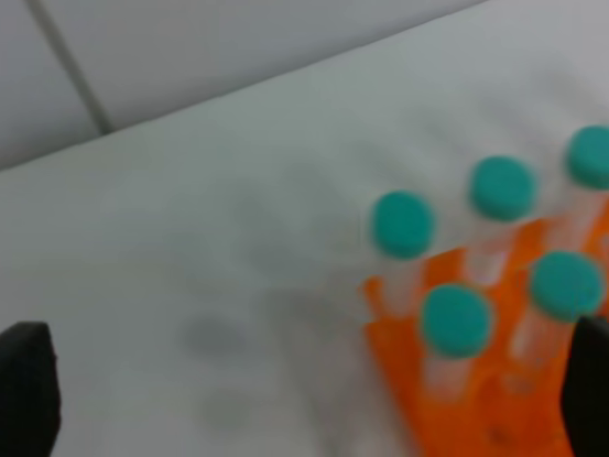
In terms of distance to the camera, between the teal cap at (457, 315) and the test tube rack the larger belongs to the test tube rack.
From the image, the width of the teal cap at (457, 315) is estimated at 2.1cm.
